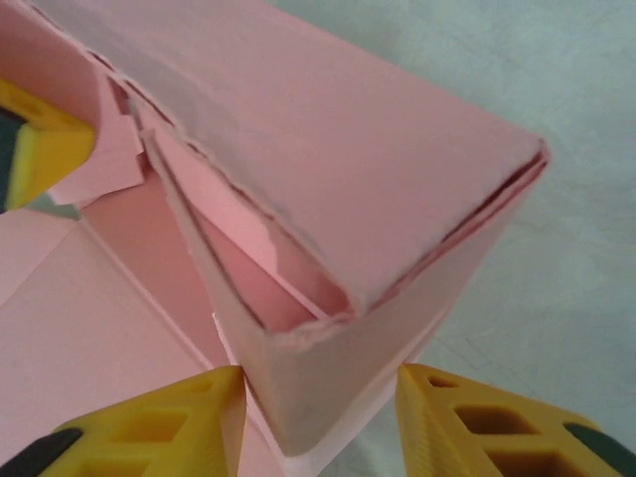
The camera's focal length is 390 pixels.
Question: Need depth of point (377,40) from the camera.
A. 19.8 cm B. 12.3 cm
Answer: A

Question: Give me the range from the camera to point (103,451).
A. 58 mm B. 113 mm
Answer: A

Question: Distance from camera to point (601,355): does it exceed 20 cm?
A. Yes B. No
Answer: B

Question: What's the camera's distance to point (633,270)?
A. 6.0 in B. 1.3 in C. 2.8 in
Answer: A

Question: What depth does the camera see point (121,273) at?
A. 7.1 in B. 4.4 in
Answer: A

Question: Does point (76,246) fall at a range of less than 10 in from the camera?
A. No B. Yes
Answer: B

